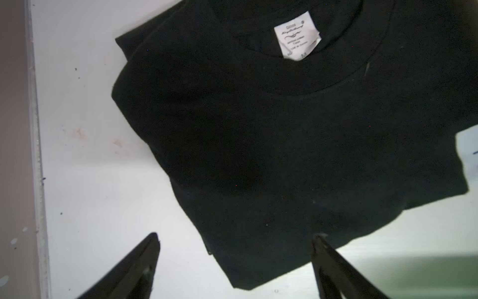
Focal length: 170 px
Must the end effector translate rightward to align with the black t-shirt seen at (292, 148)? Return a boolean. true
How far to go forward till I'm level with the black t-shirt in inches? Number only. 2.5
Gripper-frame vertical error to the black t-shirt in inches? up by 0.9
